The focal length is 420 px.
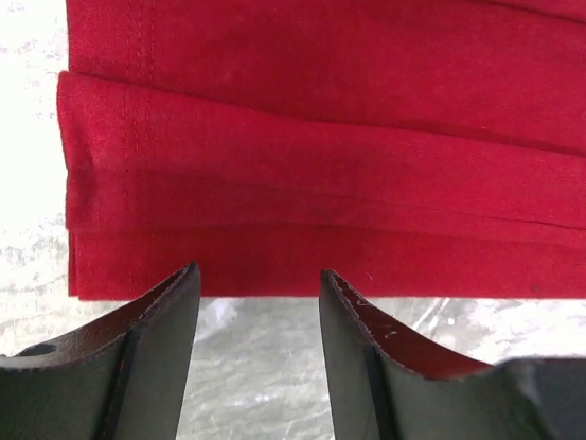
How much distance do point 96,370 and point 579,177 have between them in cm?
20.4

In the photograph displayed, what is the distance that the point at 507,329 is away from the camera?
232mm

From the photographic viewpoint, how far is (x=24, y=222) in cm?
13.8

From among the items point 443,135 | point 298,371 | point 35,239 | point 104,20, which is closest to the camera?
point 104,20

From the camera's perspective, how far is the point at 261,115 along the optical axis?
0.441 feet

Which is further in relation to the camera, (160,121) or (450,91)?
(450,91)

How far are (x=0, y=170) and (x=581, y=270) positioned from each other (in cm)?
26.5

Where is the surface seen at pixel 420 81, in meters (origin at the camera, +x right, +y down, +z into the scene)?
(0.046, -0.050, 0.153)

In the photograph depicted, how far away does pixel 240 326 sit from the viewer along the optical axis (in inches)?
7.15

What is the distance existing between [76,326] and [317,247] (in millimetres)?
101

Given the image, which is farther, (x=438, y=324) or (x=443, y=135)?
(x=438, y=324)

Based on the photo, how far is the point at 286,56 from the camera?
0.450 feet

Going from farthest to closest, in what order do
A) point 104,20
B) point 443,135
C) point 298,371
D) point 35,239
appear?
point 298,371 → point 443,135 → point 35,239 → point 104,20

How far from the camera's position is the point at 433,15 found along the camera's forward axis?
0.472ft

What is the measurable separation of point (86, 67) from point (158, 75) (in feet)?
0.069

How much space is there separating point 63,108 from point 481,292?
0.637ft

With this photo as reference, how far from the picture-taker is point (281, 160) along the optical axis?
0.137 metres

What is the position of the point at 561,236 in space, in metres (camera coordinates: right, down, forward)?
(0.130, 0.008, 0.205)

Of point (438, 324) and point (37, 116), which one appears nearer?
point (37, 116)

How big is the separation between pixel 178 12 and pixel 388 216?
0.106 meters

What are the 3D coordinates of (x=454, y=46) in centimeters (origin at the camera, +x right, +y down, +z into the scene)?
(5.7, -6.2, 15.1)

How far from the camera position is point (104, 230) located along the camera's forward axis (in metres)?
0.135

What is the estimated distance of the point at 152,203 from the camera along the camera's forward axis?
5.26 inches
